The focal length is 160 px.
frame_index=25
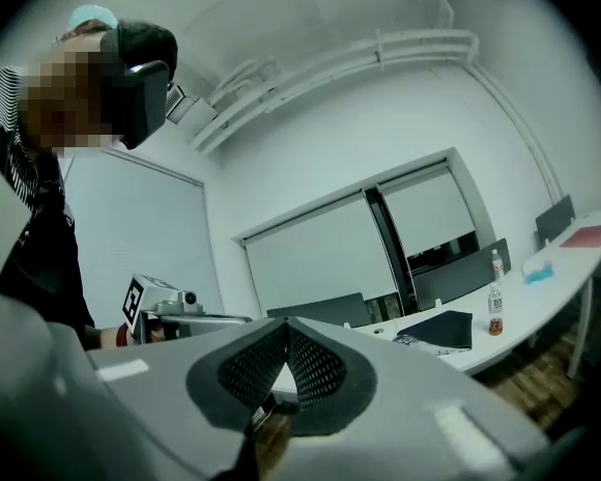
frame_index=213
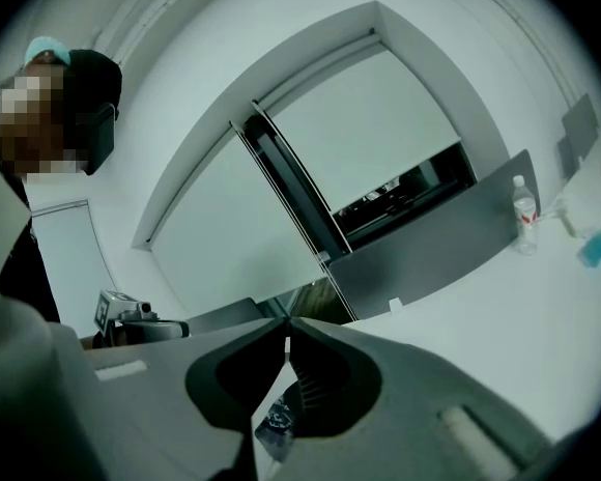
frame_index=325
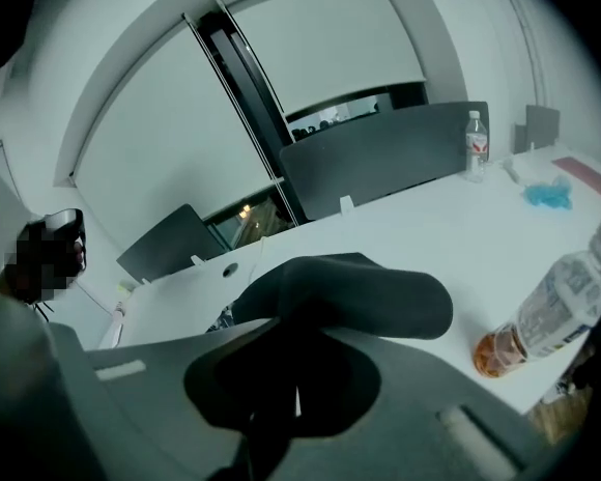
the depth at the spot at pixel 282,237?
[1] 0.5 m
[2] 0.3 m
1
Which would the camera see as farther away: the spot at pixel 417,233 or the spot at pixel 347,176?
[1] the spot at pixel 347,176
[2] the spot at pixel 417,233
1
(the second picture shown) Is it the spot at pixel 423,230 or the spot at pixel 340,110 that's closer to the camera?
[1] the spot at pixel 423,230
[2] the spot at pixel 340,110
1
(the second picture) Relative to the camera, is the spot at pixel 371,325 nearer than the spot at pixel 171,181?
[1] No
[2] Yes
2
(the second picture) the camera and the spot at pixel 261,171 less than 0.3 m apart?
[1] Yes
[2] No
2
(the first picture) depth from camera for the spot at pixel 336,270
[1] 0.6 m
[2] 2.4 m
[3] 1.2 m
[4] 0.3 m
3
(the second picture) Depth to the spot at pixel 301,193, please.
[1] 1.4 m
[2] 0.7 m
2
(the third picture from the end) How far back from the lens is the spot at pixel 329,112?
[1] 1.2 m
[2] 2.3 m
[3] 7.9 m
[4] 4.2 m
1
